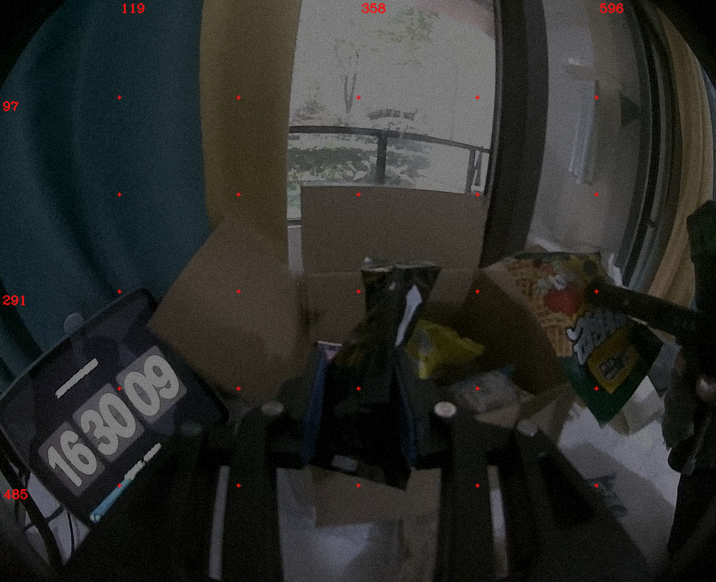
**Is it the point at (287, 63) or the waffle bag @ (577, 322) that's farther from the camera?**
The point at (287, 63)

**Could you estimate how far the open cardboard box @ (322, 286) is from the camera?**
35.6 centimeters

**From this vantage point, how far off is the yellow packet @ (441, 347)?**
31.2 centimeters

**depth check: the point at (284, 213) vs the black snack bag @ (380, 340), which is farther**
The point at (284, 213)

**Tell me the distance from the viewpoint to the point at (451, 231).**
36.2 centimeters

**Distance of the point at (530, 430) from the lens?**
6.1 centimeters

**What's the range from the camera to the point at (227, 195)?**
24.4 centimeters

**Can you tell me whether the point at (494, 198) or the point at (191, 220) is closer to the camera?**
The point at (191, 220)

